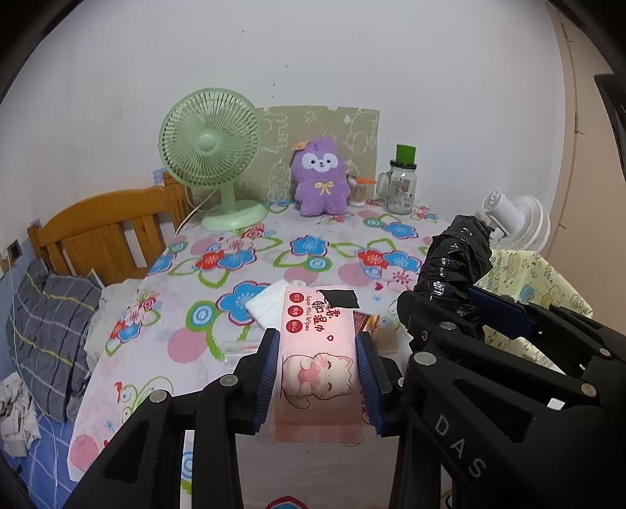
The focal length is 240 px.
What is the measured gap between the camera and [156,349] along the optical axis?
0.25m

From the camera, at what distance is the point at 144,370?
221 mm

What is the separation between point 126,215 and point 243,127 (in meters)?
0.52

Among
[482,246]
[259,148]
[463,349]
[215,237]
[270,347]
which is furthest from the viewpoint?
[215,237]

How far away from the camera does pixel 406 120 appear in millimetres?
585

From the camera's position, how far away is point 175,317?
0.978 feet

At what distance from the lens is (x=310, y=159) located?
56.1cm

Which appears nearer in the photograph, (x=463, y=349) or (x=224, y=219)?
(x=463, y=349)

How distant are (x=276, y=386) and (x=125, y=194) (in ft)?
2.59

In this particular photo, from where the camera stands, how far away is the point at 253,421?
0.210 feet

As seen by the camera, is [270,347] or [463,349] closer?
[463,349]

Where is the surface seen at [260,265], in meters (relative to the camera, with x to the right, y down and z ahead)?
(-0.095, -0.014, 0.407)

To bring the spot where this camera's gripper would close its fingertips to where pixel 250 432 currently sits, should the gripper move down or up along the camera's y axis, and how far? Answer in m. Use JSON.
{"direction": "down", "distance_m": 0.017}

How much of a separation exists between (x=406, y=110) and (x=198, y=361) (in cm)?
79.2

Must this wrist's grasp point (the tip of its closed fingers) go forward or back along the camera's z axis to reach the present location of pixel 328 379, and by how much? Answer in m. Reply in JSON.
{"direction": "back", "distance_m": 0.025}

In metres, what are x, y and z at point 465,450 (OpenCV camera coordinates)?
(0.033, 0.039, 0.034)

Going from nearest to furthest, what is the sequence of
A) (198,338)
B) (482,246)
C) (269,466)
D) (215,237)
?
(482,246) → (269,466) → (198,338) → (215,237)

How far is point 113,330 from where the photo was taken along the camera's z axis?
0.860 ft

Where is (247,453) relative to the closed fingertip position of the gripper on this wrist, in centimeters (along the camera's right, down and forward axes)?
(-6.0, 12.3, 3.1)

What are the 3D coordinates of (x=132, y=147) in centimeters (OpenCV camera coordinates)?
(-56.2, -38.7, 49.9)

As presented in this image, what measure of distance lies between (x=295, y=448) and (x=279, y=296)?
0.595 ft

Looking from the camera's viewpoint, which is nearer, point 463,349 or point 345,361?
point 463,349

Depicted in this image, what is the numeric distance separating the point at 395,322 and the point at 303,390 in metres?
0.22

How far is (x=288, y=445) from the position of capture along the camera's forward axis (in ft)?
0.56

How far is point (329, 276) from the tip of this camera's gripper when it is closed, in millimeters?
251

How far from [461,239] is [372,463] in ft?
0.62

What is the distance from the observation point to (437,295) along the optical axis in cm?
11.9
